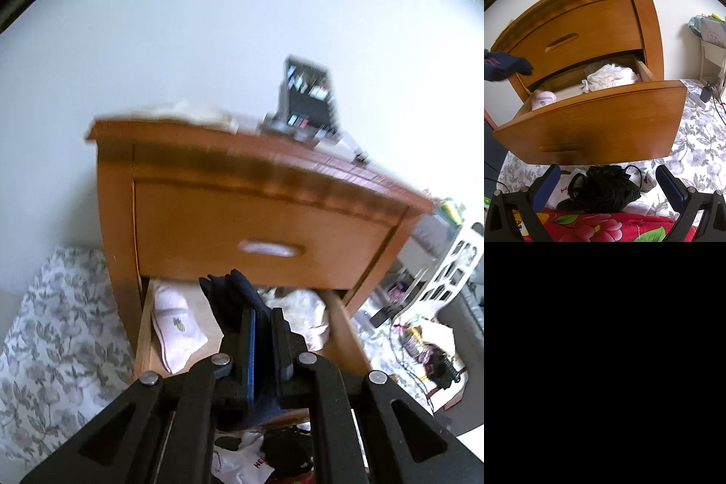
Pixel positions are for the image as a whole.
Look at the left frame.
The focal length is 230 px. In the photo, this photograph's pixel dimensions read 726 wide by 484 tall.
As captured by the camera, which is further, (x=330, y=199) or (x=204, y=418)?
(x=330, y=199)

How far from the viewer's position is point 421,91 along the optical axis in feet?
1.542

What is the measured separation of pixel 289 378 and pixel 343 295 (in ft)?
1.320

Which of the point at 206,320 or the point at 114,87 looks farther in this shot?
the point at 114,87

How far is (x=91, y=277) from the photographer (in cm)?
59.5

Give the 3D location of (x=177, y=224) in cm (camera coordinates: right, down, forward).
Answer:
(-8.0, -2.1, 27.4)

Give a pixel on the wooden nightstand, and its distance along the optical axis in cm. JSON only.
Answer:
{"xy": [261, 194], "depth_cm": 26.3}

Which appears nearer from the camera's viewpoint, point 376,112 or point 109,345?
point 109,345

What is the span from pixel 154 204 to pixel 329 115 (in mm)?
248

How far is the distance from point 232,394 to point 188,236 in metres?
0.240

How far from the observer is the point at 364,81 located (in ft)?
1.568

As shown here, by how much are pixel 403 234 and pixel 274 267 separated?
0.761ft

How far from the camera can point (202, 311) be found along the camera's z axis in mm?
405

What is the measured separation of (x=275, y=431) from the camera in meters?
0.285

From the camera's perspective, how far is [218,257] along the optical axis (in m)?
0.312

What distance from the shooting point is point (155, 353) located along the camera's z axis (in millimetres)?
308

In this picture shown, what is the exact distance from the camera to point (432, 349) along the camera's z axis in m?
0.554

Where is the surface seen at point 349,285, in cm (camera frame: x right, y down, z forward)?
(19.8, 7.9, 38.5)
